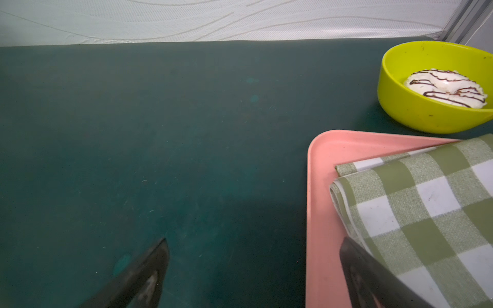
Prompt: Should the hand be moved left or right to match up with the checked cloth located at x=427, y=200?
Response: right

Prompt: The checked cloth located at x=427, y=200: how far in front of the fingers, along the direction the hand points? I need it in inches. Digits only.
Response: 1.9

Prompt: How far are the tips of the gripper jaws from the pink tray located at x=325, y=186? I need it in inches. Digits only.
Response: 3.9

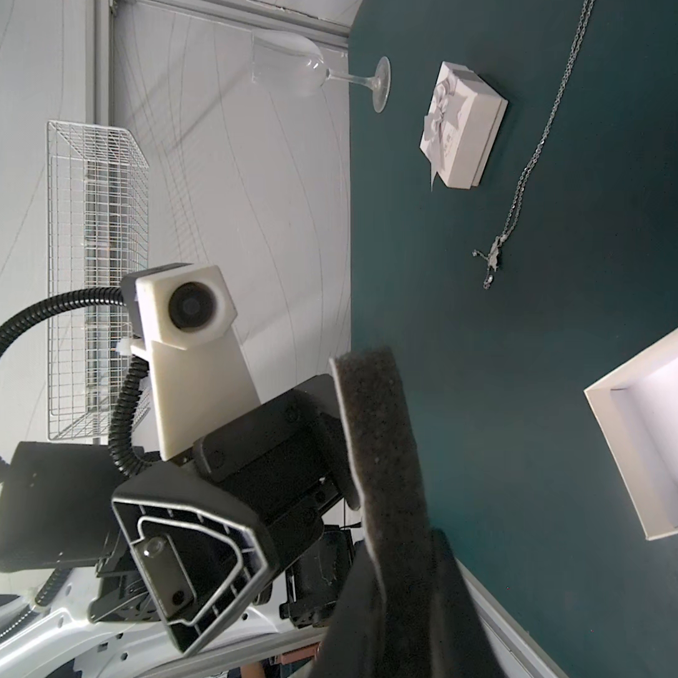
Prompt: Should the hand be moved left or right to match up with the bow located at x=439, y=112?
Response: right

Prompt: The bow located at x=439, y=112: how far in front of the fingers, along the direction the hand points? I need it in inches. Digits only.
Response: 13.6

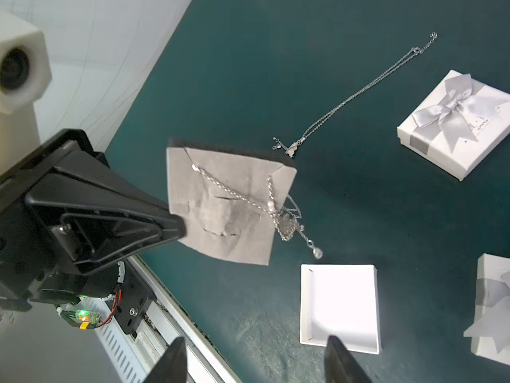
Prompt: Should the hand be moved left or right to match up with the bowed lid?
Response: right

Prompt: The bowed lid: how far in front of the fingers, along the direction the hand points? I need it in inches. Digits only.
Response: 7.6

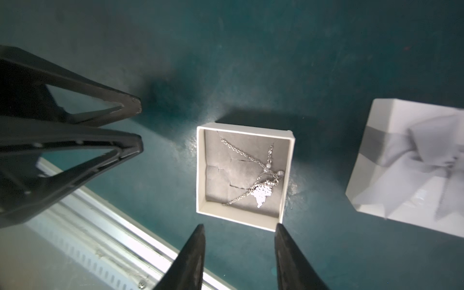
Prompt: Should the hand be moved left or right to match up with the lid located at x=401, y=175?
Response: right

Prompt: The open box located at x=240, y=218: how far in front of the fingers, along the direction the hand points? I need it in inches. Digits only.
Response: 1.7

